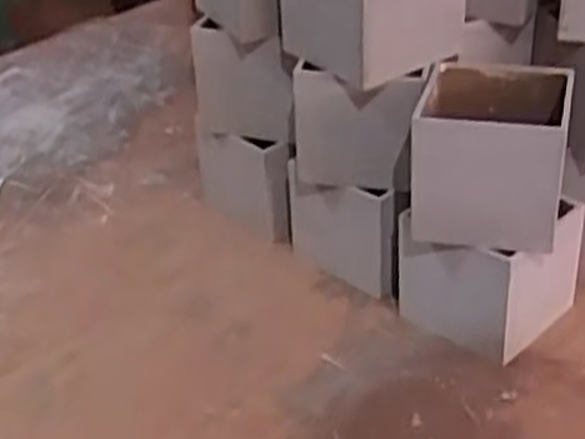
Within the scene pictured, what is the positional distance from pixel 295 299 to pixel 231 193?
13.6 centimetres

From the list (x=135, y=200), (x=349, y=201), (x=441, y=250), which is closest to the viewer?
(x=441, y=250)

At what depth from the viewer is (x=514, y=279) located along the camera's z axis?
0.72 m

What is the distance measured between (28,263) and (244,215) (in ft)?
0.73

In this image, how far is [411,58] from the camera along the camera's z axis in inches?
31.28

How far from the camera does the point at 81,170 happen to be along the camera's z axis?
42.12 inches

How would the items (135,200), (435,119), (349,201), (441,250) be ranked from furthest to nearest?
(135,200), (349,201), (441,250), (435,119)

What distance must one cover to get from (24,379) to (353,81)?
371mm

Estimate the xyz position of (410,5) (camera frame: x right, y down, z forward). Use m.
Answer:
(0.092, -0.166, 0.720)

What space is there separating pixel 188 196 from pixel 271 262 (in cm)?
17.7

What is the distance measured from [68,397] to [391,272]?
30.6 centimetres

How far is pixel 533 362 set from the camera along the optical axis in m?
0.76

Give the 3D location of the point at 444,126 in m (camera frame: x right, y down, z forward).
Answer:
(0.109, -0.067, 0.666)

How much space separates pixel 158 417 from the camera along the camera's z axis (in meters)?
0.74

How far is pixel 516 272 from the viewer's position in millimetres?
720

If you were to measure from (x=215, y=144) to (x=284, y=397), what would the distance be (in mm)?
286

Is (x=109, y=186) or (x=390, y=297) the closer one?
(x=390, y=297)

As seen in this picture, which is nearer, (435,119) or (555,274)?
(435,119)

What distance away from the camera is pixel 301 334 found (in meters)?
0.80

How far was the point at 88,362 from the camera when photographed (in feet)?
2.59

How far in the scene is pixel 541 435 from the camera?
2.267 ft

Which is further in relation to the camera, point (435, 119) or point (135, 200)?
point (135, 200)

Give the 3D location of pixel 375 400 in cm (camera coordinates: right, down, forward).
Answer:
(6.6, 14.4, 73.2)
